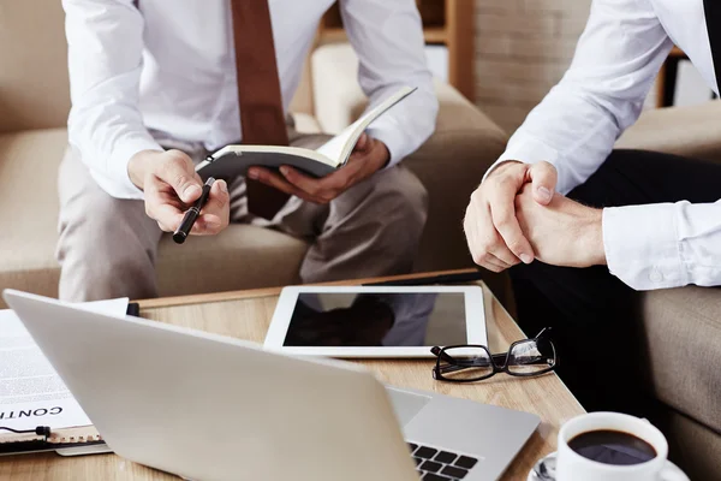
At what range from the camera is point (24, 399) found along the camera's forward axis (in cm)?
89

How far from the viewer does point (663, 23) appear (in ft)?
3.94

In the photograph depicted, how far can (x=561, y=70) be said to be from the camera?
271 centimetres

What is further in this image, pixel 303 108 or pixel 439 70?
pixel 439 70

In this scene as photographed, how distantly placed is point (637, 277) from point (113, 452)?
0.62 metres

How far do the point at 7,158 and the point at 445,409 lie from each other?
134 cm

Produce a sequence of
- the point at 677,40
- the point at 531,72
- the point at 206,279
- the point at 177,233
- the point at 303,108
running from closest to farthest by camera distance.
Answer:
the point at 177,233 → the point at 677,40 → the point at 206,279 → the point at 303,108 → the point at 531,72

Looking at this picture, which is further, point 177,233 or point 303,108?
point 303,108

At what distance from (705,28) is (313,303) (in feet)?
2.10

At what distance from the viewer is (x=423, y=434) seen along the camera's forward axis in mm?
798

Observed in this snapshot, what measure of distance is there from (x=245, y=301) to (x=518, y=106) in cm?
191

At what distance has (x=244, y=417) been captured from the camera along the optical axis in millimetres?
638

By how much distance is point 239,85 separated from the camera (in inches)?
58.4

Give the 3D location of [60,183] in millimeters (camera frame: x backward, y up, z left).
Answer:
(-1500, 103, 540)

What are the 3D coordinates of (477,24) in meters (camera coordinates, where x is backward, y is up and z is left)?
(-2.78, 0.72, -0.39)

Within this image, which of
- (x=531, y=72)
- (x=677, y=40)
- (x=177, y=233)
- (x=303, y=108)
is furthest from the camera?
(x=531, y=72)

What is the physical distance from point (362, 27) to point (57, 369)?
3.41 ft

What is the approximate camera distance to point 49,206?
161cm

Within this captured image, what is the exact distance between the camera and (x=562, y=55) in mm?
2689

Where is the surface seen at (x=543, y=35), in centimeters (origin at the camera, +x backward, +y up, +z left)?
(-271, 67, -60)

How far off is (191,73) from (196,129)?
0.10m

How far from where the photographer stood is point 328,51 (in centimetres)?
213

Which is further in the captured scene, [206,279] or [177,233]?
[206,279]
